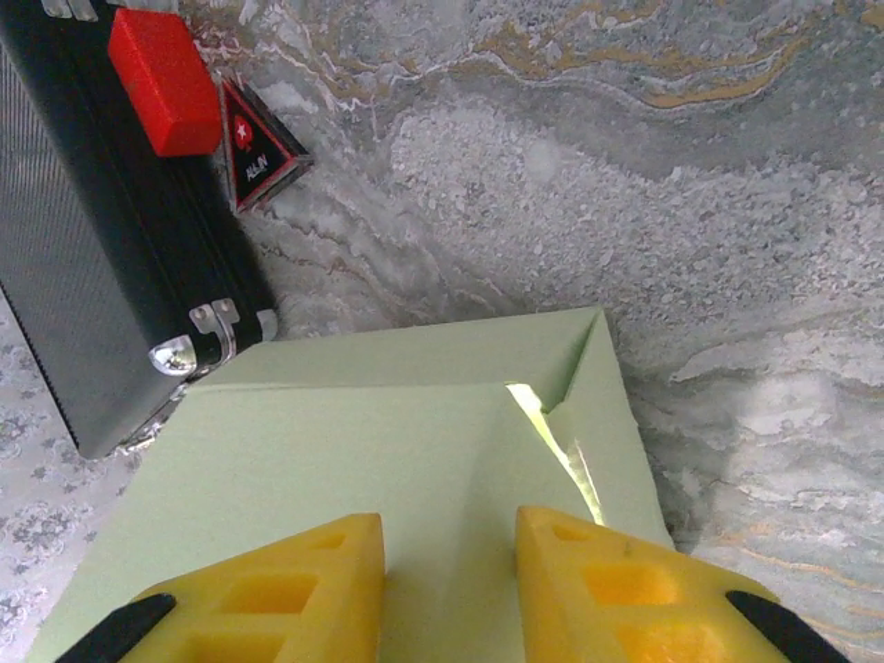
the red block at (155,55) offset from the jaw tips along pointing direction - 21 cm
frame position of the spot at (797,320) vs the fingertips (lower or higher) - higher
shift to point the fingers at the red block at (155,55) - left 13 cm; up 8 cm
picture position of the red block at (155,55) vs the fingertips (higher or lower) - higher
